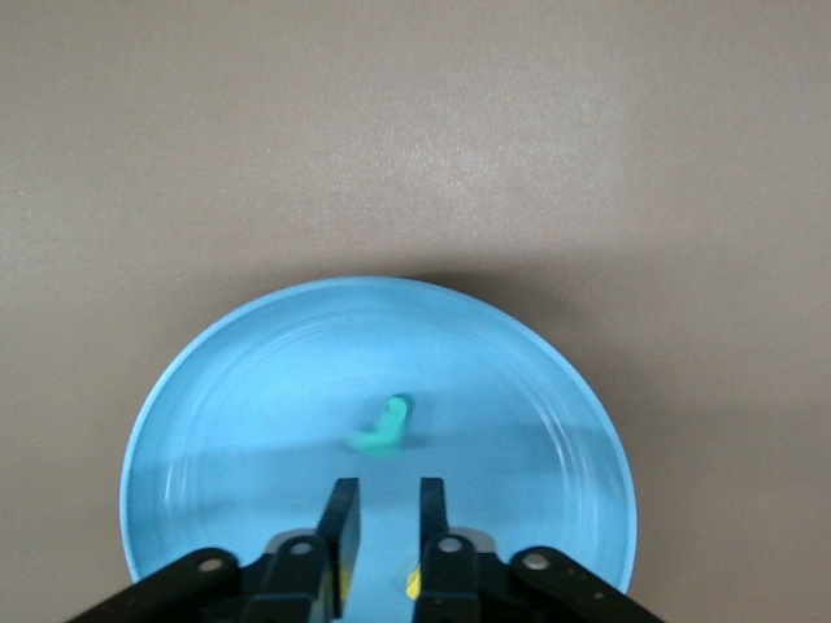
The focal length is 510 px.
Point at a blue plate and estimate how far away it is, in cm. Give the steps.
Pixel: (238, 451)
Opposite edges: (127, 450), (622, 450)
Size in the image = 622 - 127 = 495 px
Real size ≈ 18.2 cm
Distance = focal length · real size / size in the image = 510 · 18.2 / 495 = 18.8 cm
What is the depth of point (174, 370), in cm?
18.4
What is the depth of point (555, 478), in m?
0.194
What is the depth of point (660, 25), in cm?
17.6
